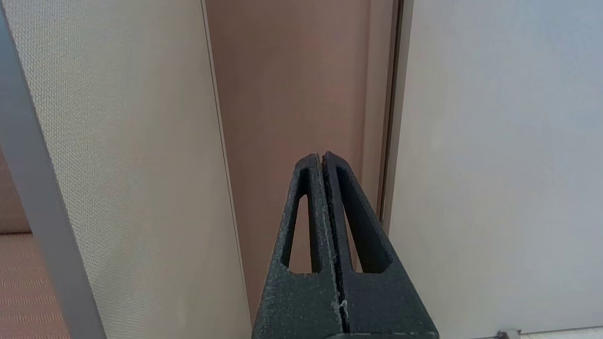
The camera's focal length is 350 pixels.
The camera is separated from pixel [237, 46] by 53.8 centimetres.
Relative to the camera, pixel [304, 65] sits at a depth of 55.8 centimetres.
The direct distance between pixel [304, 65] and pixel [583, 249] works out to 67.2 centimetres.
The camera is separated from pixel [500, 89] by 56.0 centimetres.
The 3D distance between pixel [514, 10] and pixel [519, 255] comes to 47.3 centimetres.
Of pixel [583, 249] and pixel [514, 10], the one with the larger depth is pixel [583, 249].
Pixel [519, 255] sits 71.9 centimetres from the camera.
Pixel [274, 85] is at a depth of 56.8 centimetres.
